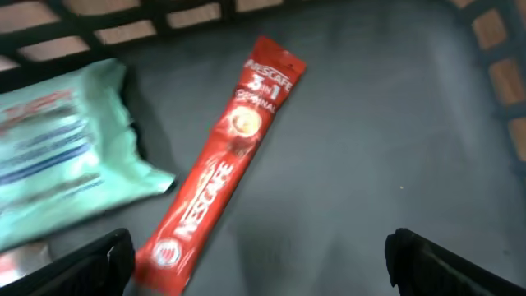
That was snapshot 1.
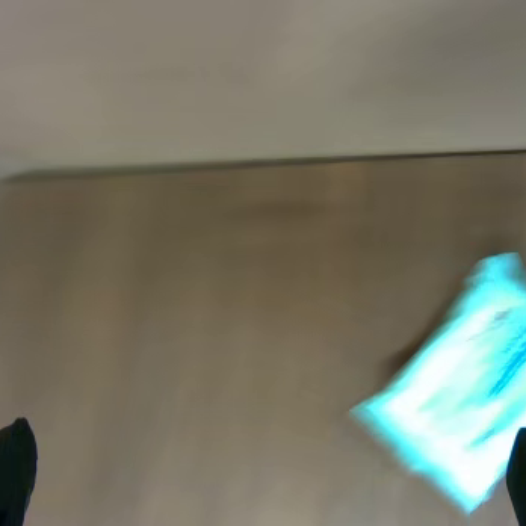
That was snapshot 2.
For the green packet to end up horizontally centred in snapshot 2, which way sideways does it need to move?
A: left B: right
A: left
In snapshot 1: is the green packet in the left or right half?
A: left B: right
A: left
